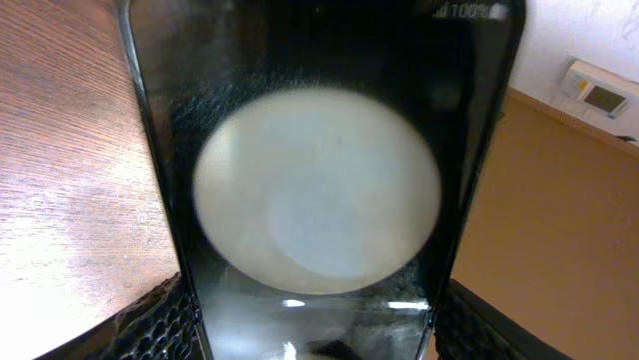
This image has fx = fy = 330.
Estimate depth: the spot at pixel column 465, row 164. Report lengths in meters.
0.072
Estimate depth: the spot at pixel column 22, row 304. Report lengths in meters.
0.250
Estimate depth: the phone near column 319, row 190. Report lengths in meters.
0.076
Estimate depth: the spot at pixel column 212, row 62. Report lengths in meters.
0.064
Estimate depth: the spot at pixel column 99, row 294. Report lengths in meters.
0.303
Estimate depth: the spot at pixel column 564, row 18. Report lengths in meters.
0.545
